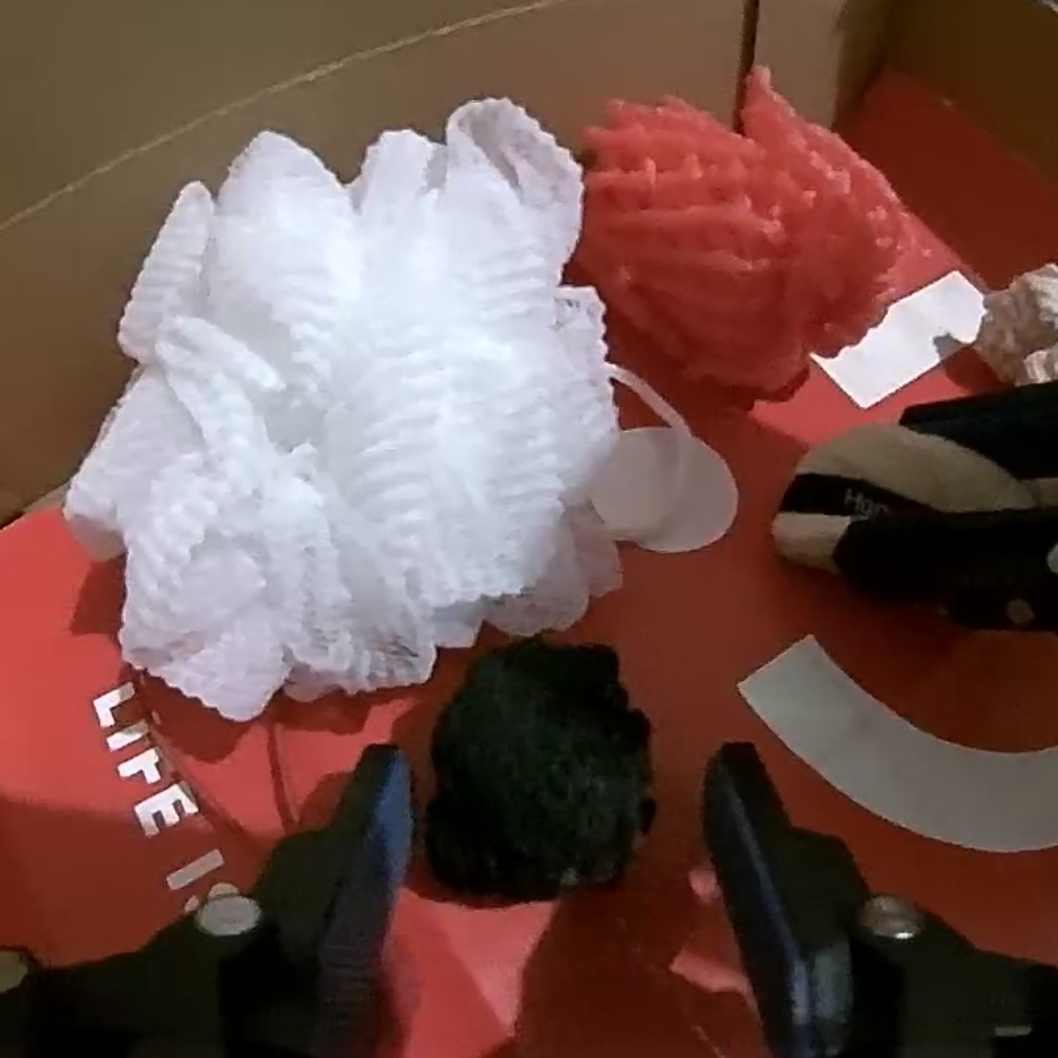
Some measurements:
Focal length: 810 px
Any idea how wide the black knitted puff is? I need it in centimeters. 3.0 cm
